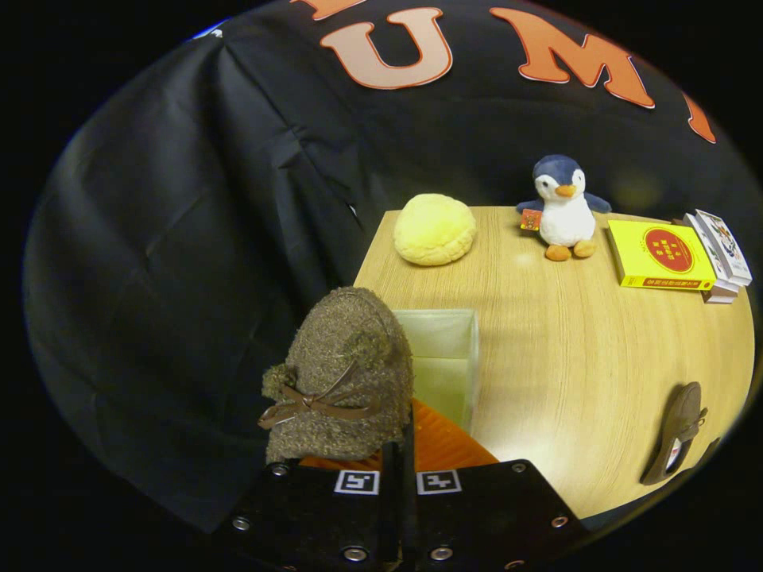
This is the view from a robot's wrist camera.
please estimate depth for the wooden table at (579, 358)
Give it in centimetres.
About 33.1 centimetres.

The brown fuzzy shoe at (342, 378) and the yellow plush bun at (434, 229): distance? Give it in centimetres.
About 40.1 centimetres.

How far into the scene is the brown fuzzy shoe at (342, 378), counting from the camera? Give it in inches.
About 4.4 inches.

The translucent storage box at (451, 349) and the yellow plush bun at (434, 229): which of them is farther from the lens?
The yellow plush bun.

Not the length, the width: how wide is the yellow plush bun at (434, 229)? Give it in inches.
About 6.1 inches.

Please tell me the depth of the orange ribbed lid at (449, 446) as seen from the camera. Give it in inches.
About 3.6 inches.

